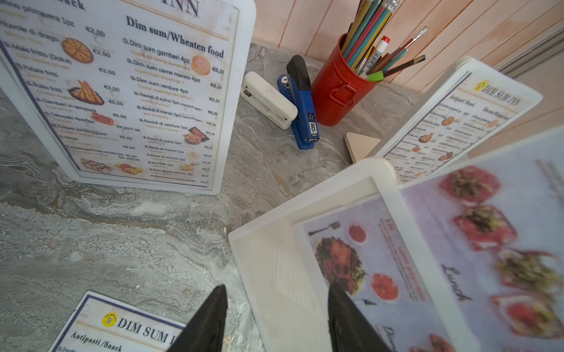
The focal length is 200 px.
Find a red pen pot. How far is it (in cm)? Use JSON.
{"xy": [339, 88], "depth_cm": 31.5}
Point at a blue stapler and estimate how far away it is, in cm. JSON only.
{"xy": [294, 86], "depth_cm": 34.4}
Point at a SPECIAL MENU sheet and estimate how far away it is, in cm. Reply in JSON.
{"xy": [122, 67], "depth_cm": 14.1}
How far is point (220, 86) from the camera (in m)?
0.158
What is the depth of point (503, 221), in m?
0.082
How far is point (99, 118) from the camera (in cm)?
17.0
